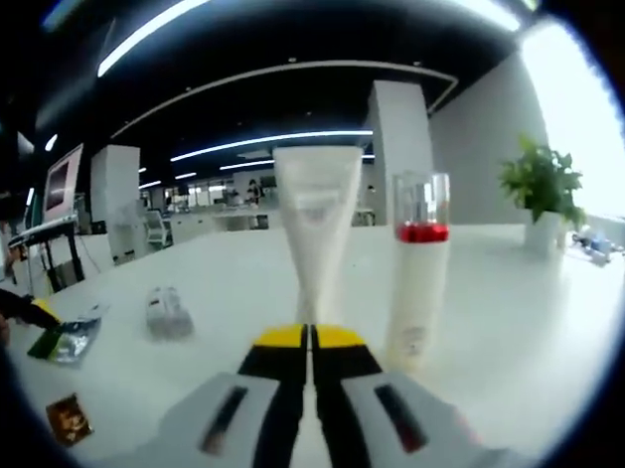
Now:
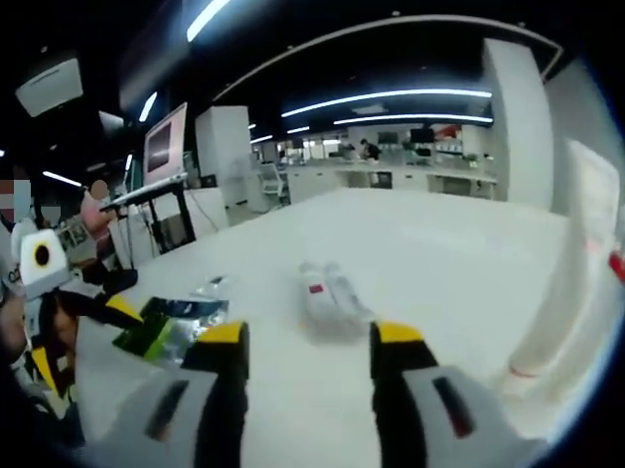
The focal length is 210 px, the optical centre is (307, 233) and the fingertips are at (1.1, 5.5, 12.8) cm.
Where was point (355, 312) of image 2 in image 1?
[176, 315]
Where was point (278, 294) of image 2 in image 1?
[136, 313]
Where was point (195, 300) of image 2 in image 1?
[79, 321]
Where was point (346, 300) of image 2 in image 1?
[172, 308]
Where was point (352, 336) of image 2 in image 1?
[177, 335]
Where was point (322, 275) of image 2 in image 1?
[162, 293]
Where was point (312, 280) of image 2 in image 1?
[155, 298]
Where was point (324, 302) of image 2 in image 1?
[158, 310]
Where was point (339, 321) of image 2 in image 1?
[166, 323]
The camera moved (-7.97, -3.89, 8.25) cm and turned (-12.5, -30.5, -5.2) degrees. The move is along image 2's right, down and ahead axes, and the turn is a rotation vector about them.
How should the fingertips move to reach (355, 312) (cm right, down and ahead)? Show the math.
Same point in image 1: (176, 315)
Lens distortion: too large to triangulate
Estimated depth: about 18.1 cm
Right of the camera: about 4.4 cm
Down from the camera: about 7.3 cm
From the fingertips = (right, down, depth) - fingertips = (4.4, 7.3, 18.1) - (1.1, 5.5, 12.8) = (3.3, 1.8, 5.3) cm
Would closing now pinch that exact spot? no
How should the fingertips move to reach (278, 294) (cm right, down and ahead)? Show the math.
Same point in image 1: (136, 313)
Lens distortion: too large to triangulate
Estimated depth: about 26.9 cm
Right of the camera: about -3.9 cm
Down from the camera: about 8.1 cm
From the fingertips = (right, down, depth) - fingertips = (-3.9, 8.1, 26.9) - (1.1, 5.5, 12.8) = (-5.0, 2.6, 14.1) cm
Would closing now pinch that exact spot? no
